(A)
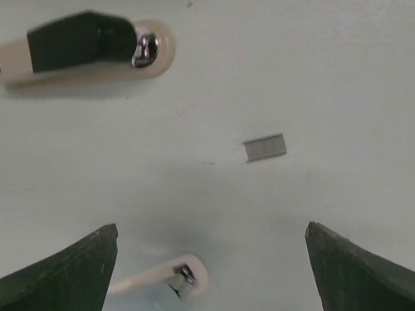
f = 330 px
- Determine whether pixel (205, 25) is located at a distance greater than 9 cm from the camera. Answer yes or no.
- yes
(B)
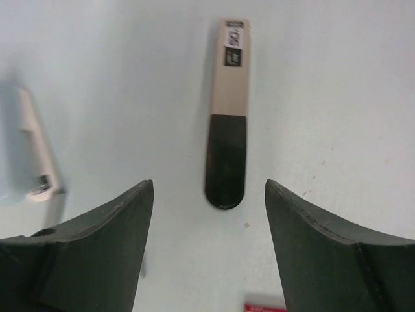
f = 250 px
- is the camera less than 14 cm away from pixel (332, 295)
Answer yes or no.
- yes
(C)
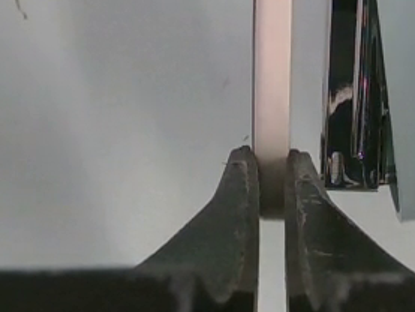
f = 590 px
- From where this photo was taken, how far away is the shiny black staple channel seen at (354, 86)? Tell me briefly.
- About 14 cm.
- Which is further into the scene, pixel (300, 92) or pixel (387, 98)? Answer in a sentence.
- Pixel (300, 92) is the farther one.
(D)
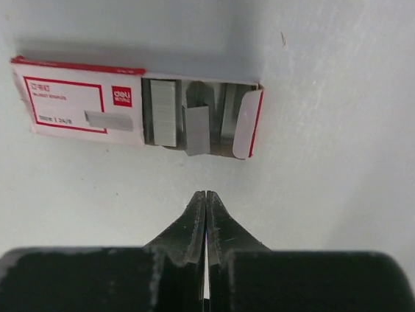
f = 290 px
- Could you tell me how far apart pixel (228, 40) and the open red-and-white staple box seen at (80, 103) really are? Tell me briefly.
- 8 cm or so.
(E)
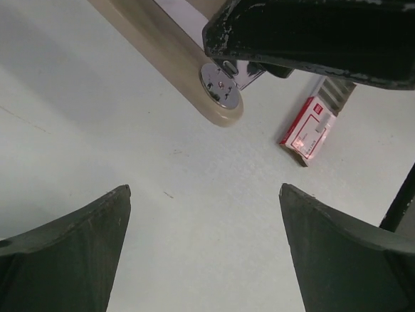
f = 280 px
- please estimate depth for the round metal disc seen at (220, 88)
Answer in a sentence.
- That's 16 cm.
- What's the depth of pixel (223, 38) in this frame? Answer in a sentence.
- That's 12 cm.
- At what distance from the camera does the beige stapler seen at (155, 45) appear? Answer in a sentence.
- The beige stapler seen at (155, 45) sits about 14 cm away.
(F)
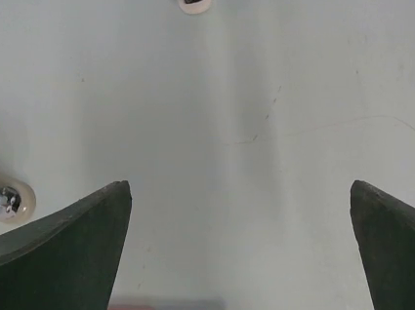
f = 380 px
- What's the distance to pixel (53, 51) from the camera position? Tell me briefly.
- Approximately 35 cm.
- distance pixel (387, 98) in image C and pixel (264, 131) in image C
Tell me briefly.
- Best guess: 3 cm.
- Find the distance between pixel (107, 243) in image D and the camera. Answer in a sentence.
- It's about 22 cm away.
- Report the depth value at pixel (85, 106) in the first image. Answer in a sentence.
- The depth is 25 cm.
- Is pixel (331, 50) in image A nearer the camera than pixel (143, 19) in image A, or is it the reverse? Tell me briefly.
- Pixel (331, 50) in image A, it seems.
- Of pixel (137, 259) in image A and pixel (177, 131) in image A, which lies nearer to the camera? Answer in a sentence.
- Pixel (177, 131) in image A is nearer the lens.
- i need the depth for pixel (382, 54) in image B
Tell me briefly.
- Somewhere near 22 cm.
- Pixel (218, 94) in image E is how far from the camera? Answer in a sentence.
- I'd estimate 16 cm.
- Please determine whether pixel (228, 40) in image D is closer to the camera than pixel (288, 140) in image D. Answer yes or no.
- yes
